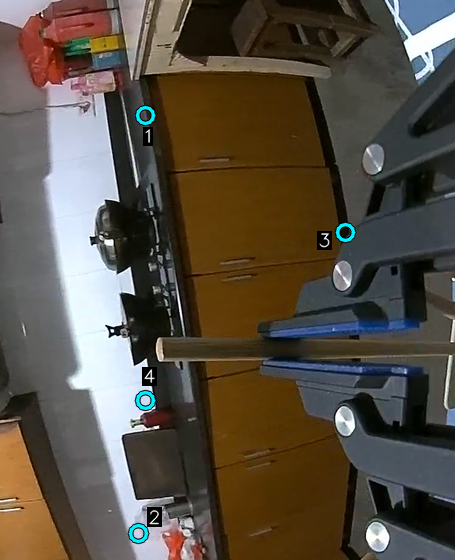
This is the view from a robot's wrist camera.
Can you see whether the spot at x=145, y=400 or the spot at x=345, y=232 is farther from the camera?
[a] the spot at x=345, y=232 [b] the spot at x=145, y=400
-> [b]
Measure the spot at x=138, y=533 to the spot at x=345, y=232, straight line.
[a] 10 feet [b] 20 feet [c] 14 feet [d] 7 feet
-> [d]
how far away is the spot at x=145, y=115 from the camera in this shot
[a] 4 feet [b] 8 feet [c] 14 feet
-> [a]
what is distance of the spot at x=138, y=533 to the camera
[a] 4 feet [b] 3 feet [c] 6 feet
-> [c]
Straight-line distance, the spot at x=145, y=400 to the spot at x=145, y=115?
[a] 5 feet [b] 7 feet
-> [a]
